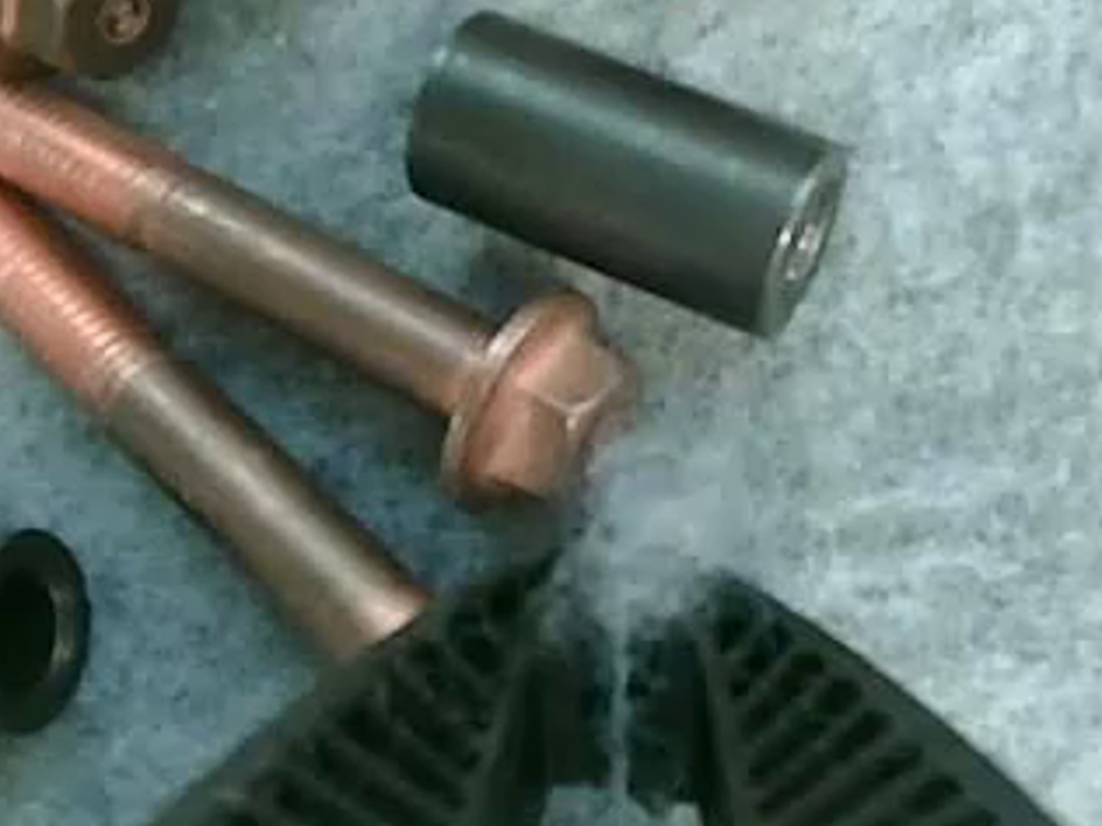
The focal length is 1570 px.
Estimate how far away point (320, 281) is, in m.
0.135
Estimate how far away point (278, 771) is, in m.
0.096
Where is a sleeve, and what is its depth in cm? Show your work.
Position in the image: (624, 173)
Edge pixels: (584, 264), (659, 76)
Span in the image = √((659 - 584)² + (264 - 76)²) = 202 px
Physical span ≈ 1.6 cm
Distance from the camera = focal length × physical span / span in the image = 1570 × 1.6 / 202 = 12.4 cm
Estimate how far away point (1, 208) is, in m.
0.146
